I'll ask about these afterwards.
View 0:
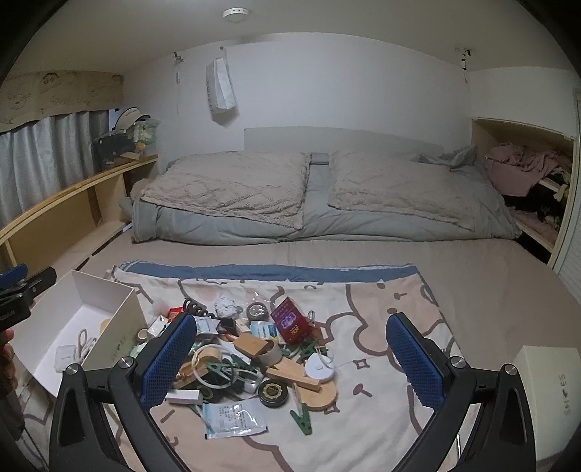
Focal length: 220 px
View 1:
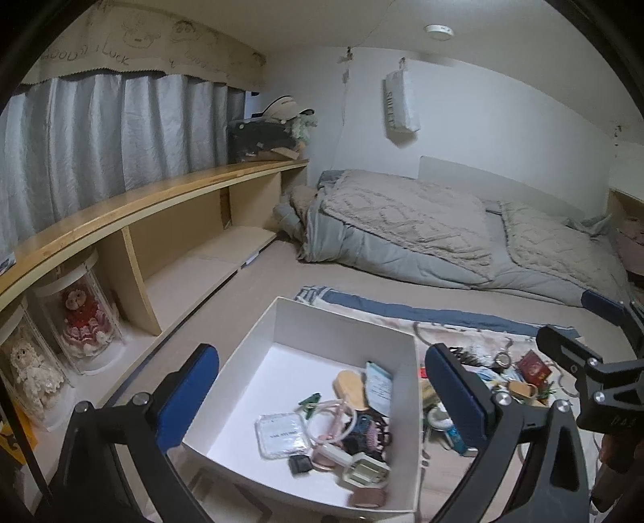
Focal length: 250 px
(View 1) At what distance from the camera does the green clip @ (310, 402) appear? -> The camera is 13.7 in from the green clip @ (310, 402).
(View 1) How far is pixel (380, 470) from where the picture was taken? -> Depth: 9.3 in.
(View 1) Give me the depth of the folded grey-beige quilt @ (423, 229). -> It's roughly 30.1 in from the lens.
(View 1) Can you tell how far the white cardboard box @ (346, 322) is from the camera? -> It's about 15.7 in away.
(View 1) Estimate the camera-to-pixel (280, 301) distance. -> Roughly 16.3 in.
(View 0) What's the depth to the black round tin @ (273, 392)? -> Looks like 10.0 in.
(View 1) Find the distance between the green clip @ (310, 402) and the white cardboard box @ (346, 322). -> Straight line: 5.6 in.
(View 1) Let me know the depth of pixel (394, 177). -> About 37.6 in.
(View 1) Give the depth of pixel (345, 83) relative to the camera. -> Roughly 34.2 in from the viewpoint.
